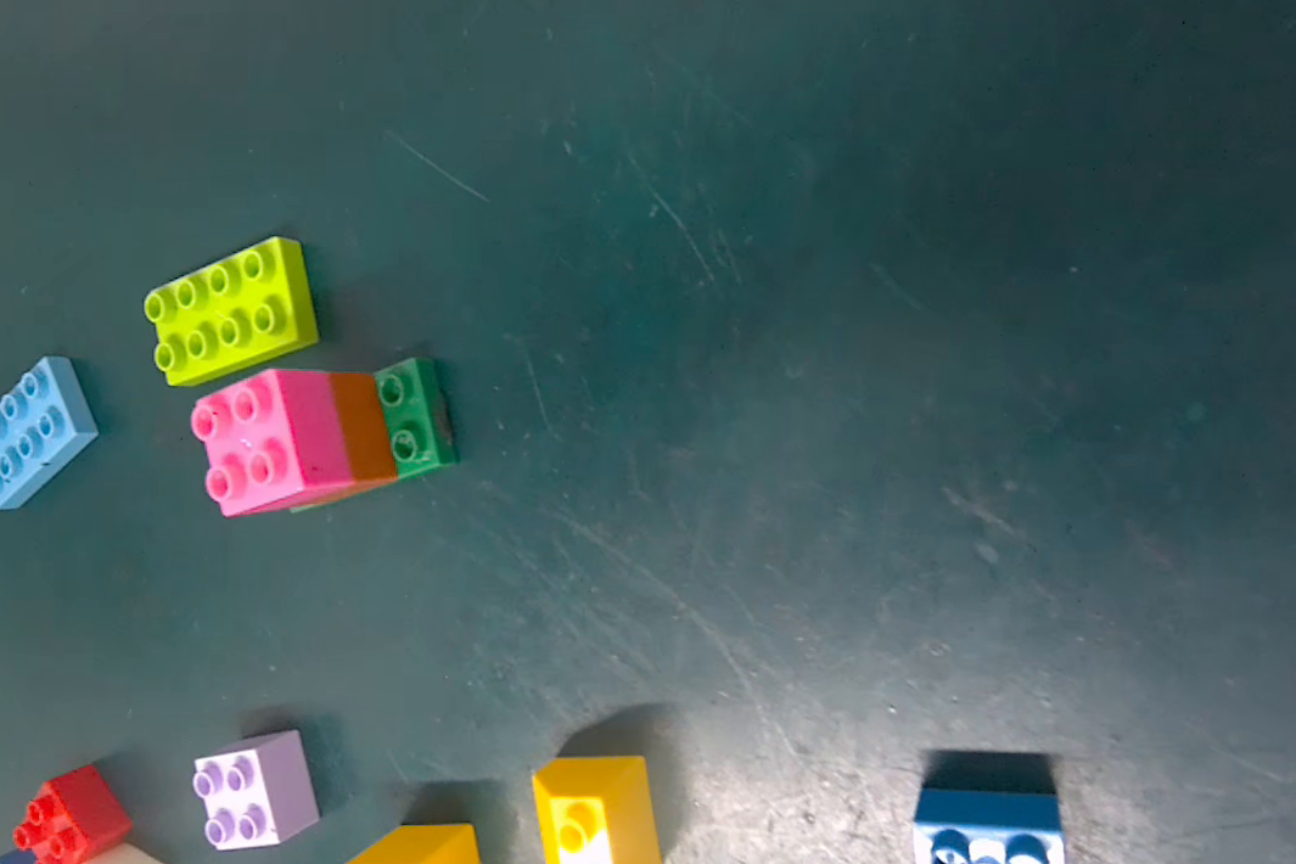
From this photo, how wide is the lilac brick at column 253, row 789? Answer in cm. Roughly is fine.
4
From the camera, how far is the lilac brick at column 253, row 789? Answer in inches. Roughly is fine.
11
